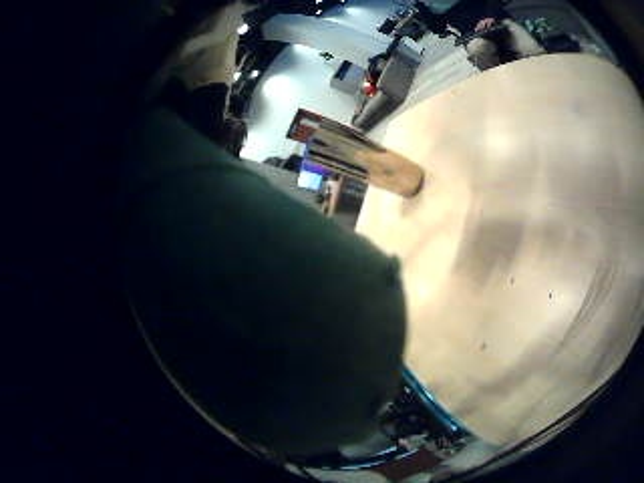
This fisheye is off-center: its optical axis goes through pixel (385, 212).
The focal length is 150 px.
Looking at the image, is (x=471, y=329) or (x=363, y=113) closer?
(x=471, y=329)

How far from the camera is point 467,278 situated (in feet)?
0.730

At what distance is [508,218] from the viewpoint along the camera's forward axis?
19.2 centimetres

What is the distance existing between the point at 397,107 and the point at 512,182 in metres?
3.061

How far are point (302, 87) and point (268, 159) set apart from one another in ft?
7.046

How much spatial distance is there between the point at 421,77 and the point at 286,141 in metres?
3.117

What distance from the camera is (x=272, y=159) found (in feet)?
7.364

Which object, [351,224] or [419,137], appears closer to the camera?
[419,137]

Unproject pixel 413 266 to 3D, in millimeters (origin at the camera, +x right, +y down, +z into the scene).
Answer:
(63, 126, 337)

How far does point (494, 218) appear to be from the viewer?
21.2cm

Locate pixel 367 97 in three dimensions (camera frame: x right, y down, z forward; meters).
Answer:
(-0.462, -2.770, 3.076)

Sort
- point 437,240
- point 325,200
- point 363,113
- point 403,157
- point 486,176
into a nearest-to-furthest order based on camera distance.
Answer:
1. point 486,176
2. point 437,240
3. point 403,157
4. point 325,200
5. point 363,113

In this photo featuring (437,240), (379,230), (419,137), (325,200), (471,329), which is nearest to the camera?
(471,329)

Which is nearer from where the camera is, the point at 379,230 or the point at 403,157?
the point at 403,157

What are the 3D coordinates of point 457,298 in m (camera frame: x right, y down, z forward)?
(0.124, 0.150, 0.225)

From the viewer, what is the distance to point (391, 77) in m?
2.046

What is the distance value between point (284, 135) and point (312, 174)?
2.085 m

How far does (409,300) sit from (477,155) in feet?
1.134

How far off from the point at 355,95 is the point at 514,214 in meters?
4.417

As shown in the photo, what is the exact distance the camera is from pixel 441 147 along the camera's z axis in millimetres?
354

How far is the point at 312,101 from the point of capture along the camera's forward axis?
289.1 centimetres

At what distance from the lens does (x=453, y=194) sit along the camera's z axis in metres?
0.295

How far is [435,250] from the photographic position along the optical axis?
0.977 feet
